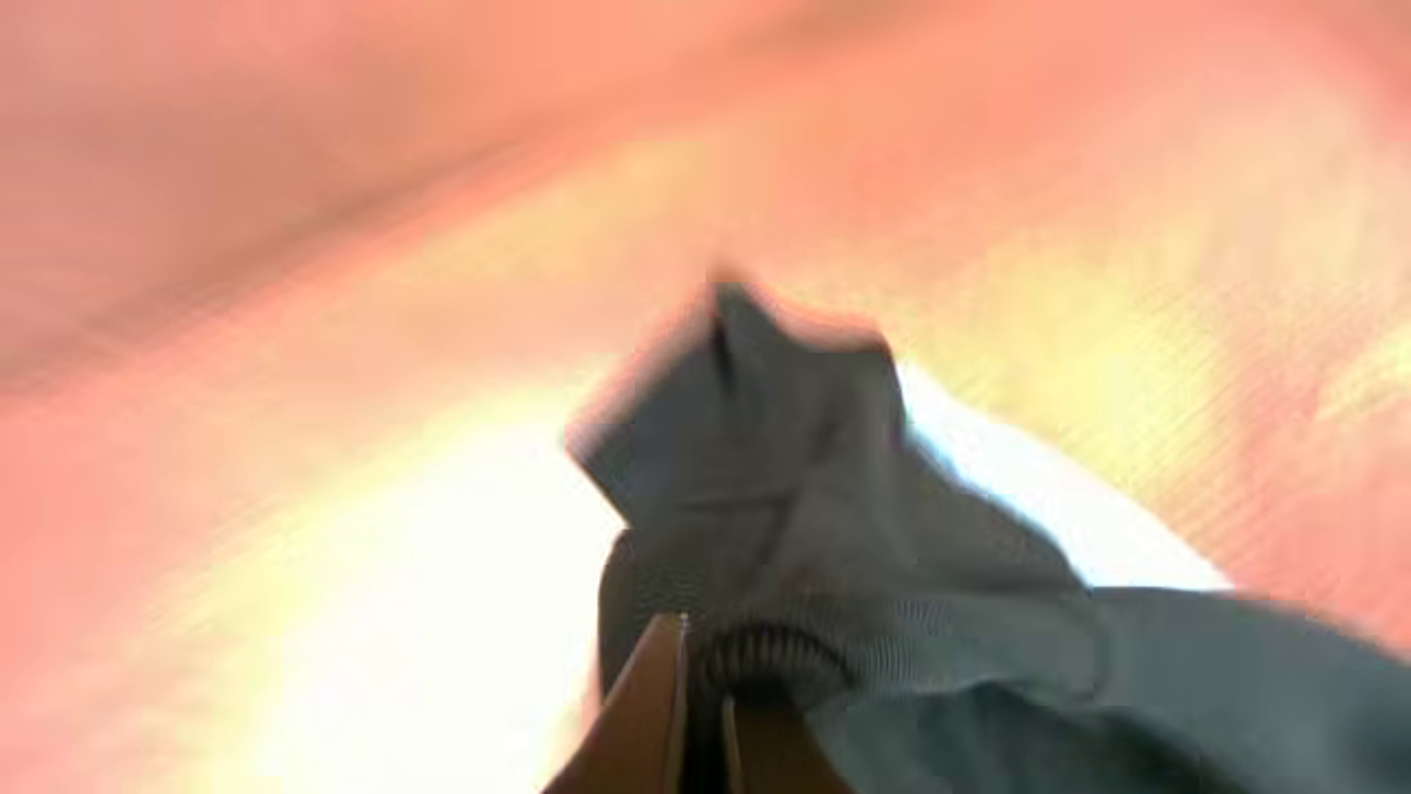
What is the longest measurement of the light blue fabric garment located at (1002, 464)? Give it in m. -> Around 0.18 m, longest side.
